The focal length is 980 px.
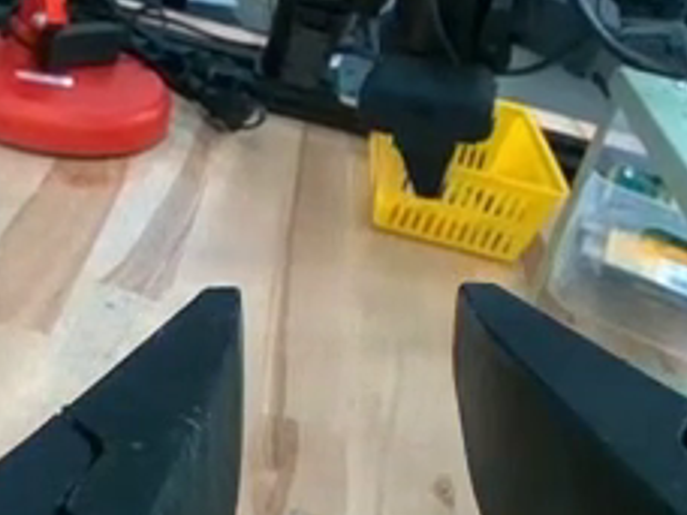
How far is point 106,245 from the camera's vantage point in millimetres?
487

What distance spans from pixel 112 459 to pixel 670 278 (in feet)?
1.740

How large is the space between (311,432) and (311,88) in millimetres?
364

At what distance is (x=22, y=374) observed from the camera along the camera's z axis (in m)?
0.387

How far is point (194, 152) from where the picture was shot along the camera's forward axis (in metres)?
0.612

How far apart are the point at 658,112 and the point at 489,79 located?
10.0 centimetres

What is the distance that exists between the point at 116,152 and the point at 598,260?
0.284 meters

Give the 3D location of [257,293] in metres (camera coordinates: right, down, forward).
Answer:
(-0.044, 0.017, 0.492)

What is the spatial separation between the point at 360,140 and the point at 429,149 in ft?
0.631

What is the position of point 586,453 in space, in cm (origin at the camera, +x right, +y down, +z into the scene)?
(1.8, 1.5, 7.7)

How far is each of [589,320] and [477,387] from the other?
480mm

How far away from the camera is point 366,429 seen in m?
0.425

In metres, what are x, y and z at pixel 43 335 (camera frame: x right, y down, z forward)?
(-0.128, 0.033, 0.414)

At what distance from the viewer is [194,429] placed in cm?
7.3

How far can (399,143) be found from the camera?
52.9cm

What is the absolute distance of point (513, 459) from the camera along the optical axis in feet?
0.303

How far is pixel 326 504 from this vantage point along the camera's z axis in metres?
0.378

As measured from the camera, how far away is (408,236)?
23.46 inches
